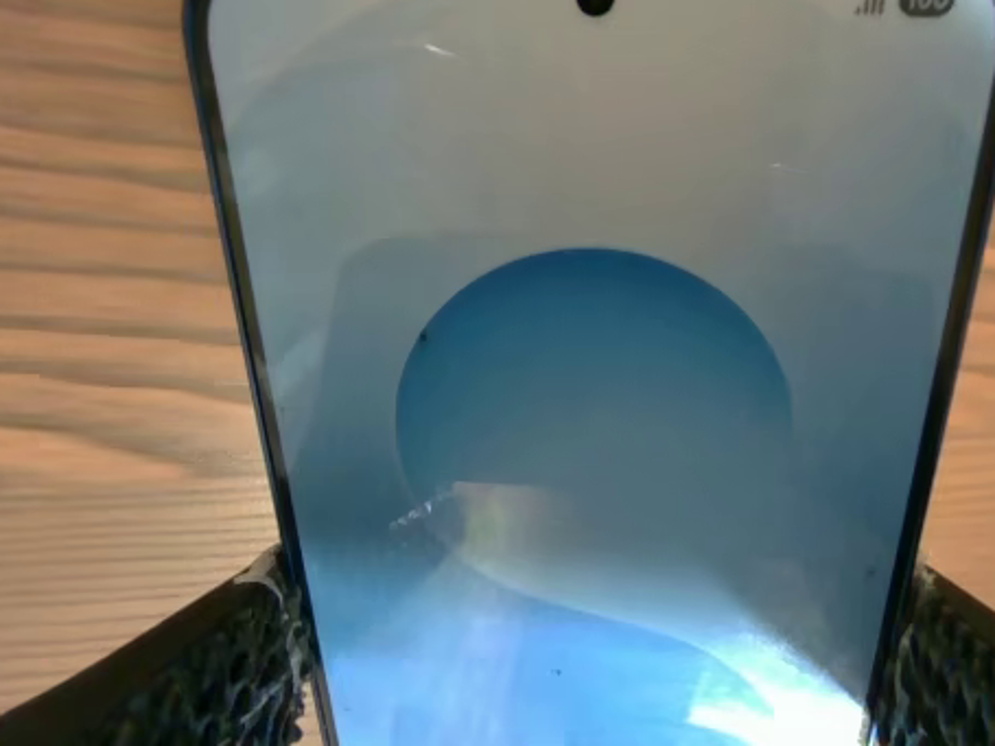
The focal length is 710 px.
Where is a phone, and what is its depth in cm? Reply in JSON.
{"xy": [606, 178], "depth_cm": 7.1}
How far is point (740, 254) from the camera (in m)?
0.07
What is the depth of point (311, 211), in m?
0.07
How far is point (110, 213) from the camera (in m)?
0.14
